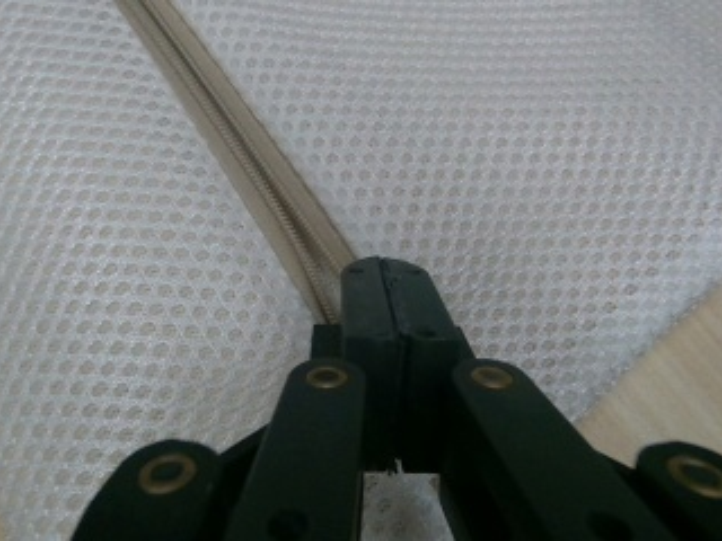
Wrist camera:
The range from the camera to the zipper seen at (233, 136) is 12 cm.
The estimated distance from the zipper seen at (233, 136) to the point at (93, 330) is 6 cm.
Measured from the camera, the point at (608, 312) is 12 cm away.
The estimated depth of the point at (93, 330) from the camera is 11 cm.
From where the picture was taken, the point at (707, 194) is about 12 cm away.
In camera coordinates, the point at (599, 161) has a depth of 12 cm.
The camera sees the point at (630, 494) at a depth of 5 cm.
